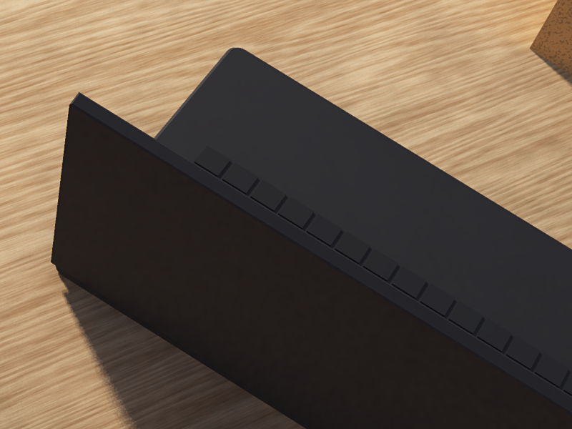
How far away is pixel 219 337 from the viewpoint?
1.047 meters

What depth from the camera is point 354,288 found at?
2.981ft

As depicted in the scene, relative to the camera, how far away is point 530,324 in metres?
1.167

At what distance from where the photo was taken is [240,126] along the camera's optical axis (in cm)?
119.4

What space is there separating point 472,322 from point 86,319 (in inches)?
8.80

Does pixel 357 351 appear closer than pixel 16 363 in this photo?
Yes

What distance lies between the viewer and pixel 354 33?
1292 millimetres

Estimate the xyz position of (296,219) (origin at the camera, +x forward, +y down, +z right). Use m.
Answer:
(1.160, 0.003, 0.006)

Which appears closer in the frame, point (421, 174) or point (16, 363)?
point (16, 363)

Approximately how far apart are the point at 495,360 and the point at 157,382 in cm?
24.1

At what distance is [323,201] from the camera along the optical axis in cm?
117.7

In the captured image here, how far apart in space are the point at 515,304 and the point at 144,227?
282mm

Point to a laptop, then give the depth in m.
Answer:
(299, 287), 0.940 m

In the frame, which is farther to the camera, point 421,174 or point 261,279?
point 421,174

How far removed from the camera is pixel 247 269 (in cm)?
95.7

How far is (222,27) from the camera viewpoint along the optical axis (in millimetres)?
1258

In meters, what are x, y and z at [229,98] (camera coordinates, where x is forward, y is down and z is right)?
(1.205, -0.069, -0.033)
